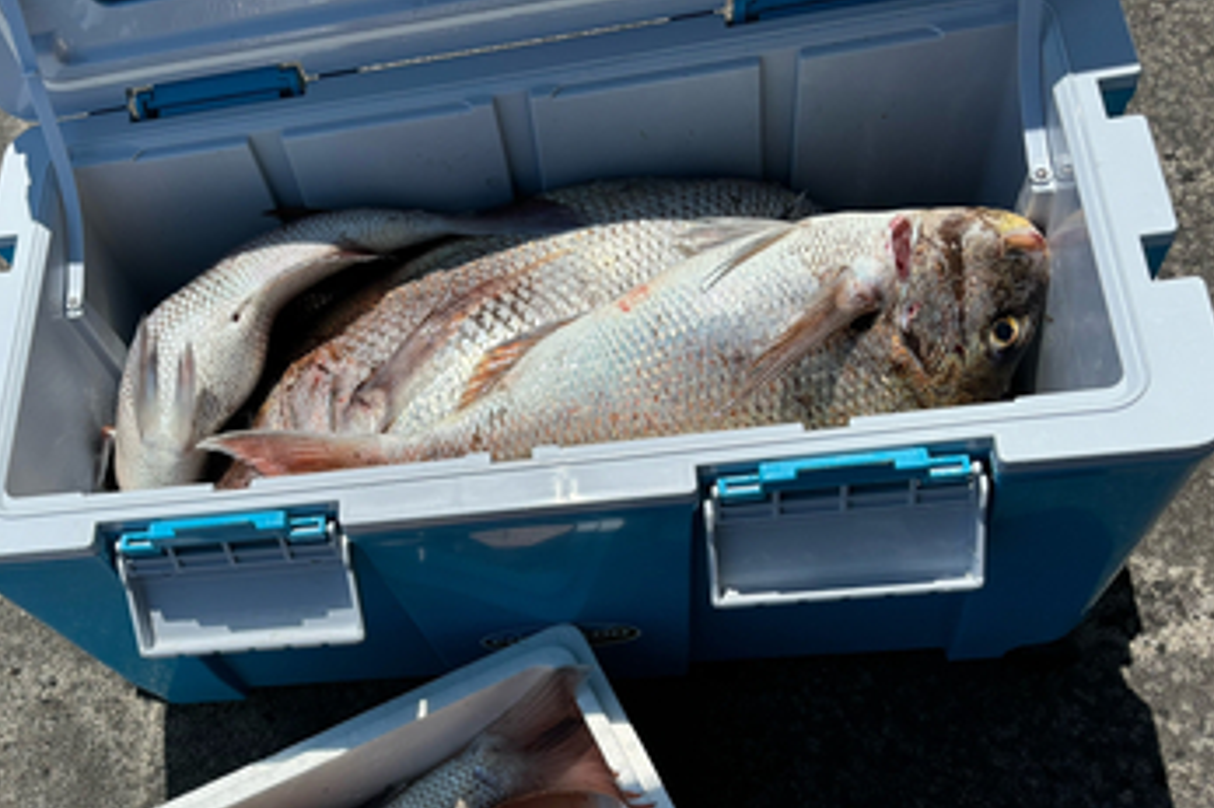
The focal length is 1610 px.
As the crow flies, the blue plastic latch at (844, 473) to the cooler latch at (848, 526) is 5.1 cm.
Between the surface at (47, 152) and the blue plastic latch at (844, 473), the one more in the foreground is the blue plastic latch at (844, 473).
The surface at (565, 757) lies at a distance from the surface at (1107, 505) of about 38.0 cm.
